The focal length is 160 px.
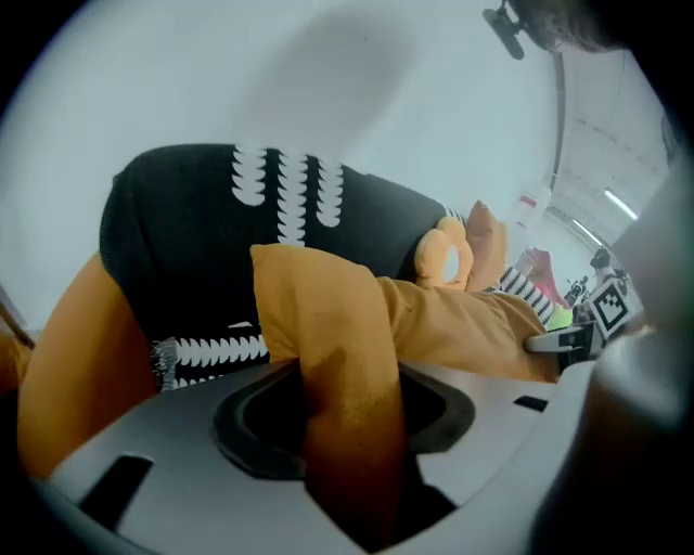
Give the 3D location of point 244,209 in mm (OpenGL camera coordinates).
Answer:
(-143, 100, -206)

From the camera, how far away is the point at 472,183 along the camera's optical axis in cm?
53.9

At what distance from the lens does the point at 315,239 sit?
284 millimetres

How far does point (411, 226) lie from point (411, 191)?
9.9 cm

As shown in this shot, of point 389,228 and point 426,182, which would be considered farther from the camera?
point 426,182

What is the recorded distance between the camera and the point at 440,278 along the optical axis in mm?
457

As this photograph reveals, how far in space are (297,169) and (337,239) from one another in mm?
141

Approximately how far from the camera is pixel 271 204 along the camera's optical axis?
0.224 metres

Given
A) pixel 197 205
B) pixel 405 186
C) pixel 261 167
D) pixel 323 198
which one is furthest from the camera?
pixel 405 186

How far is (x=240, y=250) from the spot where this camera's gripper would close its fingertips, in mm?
220

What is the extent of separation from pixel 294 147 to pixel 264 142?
5.4 cm

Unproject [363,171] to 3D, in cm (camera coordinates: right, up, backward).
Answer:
(4.3, 22.7, -30.8)

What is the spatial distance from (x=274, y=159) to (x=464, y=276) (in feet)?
2.147

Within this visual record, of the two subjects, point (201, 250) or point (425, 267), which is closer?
point (201, 250)

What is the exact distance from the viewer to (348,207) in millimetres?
295

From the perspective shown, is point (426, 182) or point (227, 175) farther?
point (426, 182)

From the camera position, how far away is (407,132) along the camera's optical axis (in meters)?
0.303

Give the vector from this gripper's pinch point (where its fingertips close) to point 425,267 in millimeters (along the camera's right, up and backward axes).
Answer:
(212, 85, -300)

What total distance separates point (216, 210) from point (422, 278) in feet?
1.587

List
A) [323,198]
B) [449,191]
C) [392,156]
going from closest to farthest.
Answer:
[323,198] < [392,156] < [449,191]

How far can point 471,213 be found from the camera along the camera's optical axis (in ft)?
1.794

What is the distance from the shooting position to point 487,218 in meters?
0.485

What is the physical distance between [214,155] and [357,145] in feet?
0.868

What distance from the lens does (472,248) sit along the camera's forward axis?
0.560 meters

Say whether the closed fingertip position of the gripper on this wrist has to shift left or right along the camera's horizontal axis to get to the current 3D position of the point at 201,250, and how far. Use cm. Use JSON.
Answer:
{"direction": "left", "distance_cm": 21.2}

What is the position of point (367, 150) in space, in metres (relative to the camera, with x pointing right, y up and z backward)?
(0.051, 0.279, -0.299)
